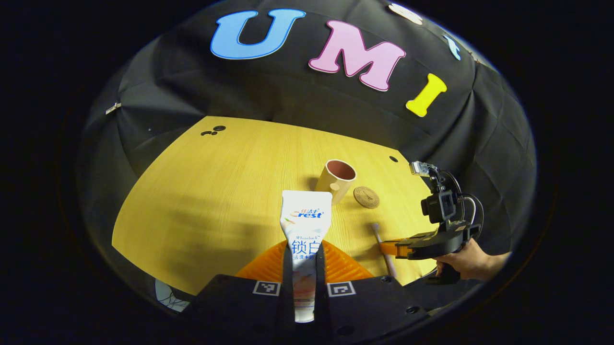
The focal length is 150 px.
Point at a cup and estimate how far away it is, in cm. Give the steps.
Position in the image: (336, 179)
Opposite edges: (321, 172), (348, 189)
Apparent span = sqrt((348 - 321)**2 + (189 - 172)**2) = 32 px
Physical span ~ 7.4 cm
Distance from the camera = focal length * physical span / apparent span = 150 * 7.4 / 32 = 34.7 cm
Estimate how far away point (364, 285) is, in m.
0.061
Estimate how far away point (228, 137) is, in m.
0.498
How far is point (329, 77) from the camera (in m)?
0.468
